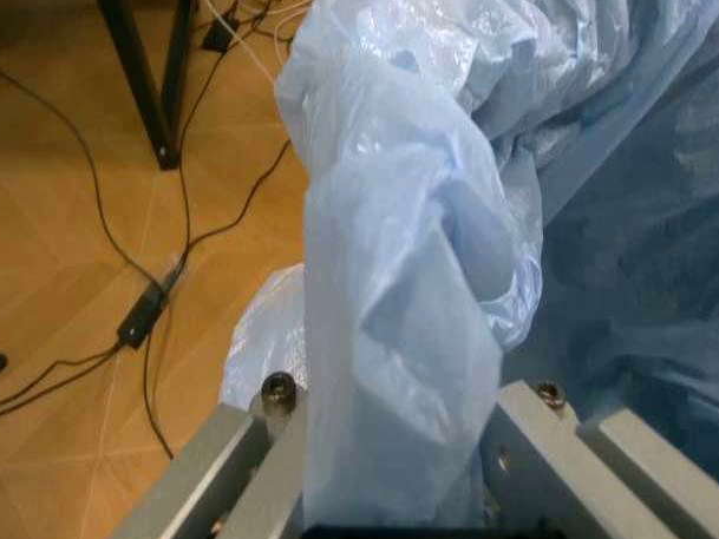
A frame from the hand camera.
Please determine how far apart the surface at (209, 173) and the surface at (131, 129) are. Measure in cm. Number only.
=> 32.2
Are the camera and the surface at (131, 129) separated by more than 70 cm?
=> Yes
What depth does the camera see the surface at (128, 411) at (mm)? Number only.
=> 848
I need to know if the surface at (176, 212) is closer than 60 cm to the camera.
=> No
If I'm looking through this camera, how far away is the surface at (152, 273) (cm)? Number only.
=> 101.2
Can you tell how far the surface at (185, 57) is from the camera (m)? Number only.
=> 1.375
